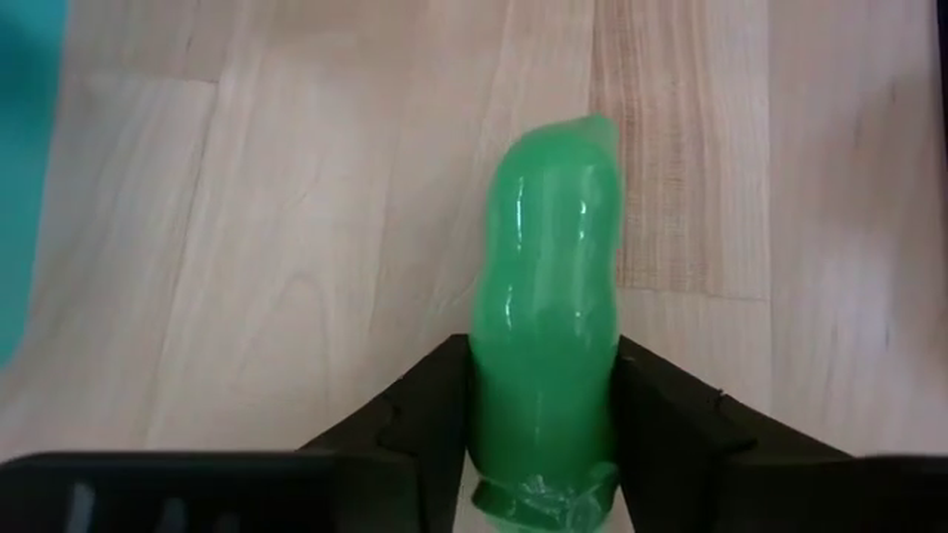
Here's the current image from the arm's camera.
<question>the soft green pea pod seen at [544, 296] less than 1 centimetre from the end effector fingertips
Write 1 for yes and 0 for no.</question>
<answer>0</answer>
